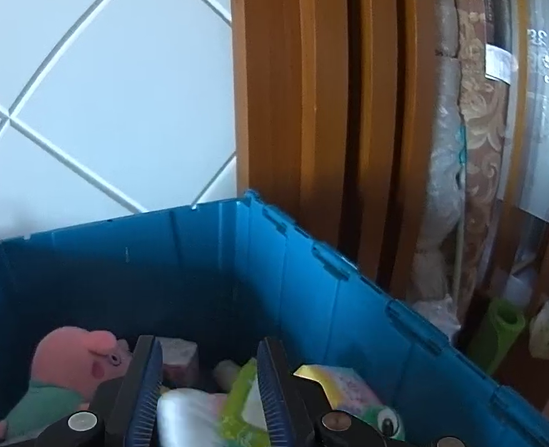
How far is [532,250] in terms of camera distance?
1232 mm

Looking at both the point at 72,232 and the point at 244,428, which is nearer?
the point at 244,428

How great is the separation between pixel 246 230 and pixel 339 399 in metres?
0.307

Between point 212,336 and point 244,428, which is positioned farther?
point 212,336

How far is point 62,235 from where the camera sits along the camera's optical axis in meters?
0.447

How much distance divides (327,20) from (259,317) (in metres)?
0.544

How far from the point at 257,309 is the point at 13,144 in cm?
53.6

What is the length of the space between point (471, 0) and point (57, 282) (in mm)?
1172

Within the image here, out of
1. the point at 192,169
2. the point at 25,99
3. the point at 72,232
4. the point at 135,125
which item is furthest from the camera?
the point at 192,169

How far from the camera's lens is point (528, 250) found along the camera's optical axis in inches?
48.82

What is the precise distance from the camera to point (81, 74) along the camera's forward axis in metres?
0.613

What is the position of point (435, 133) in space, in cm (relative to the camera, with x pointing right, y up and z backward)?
(42.6, 23.6, -92.9)

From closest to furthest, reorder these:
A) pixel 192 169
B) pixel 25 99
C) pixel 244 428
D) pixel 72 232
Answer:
pixel 244 428 → pixel 72 232 → pixel 25 99 → pixel 192 169

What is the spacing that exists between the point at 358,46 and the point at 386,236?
47.5 centimetres

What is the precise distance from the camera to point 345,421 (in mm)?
76

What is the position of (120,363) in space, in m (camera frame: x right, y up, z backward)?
(-0.165, -0.153, -0.377)

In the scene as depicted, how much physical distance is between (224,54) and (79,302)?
0.554 metres

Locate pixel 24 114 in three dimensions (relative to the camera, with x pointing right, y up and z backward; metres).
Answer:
(-0.450, 0.211, -0.582)

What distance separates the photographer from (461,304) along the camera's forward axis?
113.8 centimetres

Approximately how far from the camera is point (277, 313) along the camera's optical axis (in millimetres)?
472

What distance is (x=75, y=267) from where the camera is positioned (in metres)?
0.465

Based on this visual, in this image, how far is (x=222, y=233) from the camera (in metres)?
0.555

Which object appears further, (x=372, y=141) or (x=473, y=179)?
(x=473, y=179)
